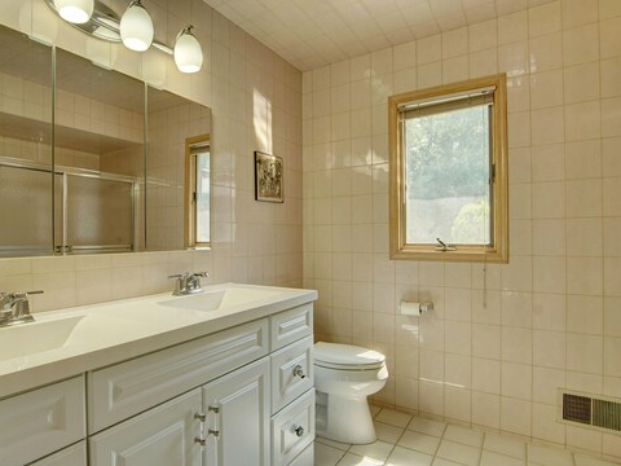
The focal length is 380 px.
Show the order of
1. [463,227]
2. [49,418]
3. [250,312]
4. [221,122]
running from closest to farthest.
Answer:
[49,418] < [250,312] < [221,122] < [463,227]

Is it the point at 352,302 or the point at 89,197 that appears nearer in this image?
the point at 89,197

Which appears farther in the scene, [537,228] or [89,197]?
[537,228]

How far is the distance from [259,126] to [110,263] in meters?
1.26

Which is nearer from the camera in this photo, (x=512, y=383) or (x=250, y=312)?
(x=250, y=312)

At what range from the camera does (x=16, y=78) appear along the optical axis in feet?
3.83

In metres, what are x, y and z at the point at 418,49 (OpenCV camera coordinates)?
(0.65, -1.13, 2.43)

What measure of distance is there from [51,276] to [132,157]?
593 mm

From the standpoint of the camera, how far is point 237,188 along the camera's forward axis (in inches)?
83.4

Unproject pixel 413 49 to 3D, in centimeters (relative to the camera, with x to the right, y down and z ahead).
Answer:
(63, -114, 245)

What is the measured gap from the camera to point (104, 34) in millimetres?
1426

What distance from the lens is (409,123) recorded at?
2521mm

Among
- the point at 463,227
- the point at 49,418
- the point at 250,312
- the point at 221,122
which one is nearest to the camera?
the point at 49,418

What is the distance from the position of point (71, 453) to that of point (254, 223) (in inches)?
62.8

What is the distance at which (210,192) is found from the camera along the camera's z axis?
1929 millimetres

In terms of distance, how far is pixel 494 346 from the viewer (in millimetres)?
2254

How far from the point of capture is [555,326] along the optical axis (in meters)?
2.13

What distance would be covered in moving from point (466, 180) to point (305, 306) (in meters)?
1.32

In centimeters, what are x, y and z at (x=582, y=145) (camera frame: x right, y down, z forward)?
(137, -44, 209)

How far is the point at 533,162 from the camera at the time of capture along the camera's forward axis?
7.15 feet

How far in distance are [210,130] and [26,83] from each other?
86 centimetres

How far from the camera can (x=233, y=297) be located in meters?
1.78

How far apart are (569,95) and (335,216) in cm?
142
